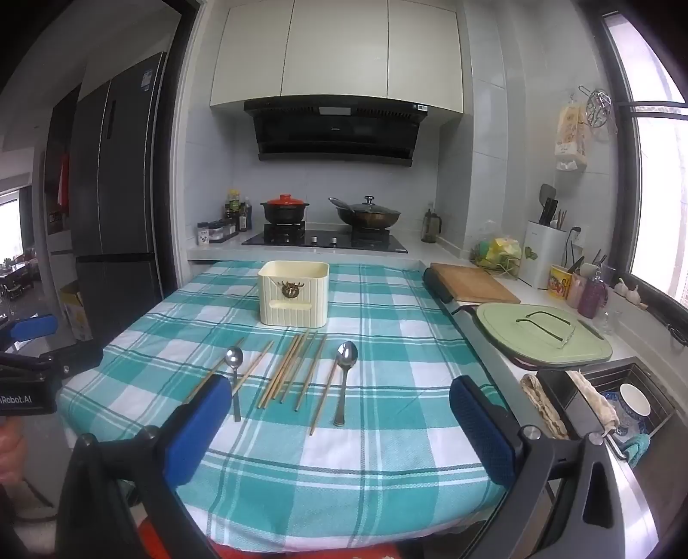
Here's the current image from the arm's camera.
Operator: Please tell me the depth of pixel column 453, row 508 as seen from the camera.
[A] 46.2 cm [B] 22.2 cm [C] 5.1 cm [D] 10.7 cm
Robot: B
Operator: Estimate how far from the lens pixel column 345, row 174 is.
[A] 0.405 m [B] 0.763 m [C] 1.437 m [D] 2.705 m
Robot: C
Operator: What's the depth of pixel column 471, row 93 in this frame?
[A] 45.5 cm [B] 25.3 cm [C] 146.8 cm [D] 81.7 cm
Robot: D
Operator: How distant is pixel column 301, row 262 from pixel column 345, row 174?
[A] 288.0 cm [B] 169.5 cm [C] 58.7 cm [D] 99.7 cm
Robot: D
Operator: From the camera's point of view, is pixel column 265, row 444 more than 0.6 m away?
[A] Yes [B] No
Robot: B
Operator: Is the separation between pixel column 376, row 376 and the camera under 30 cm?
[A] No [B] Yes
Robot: A
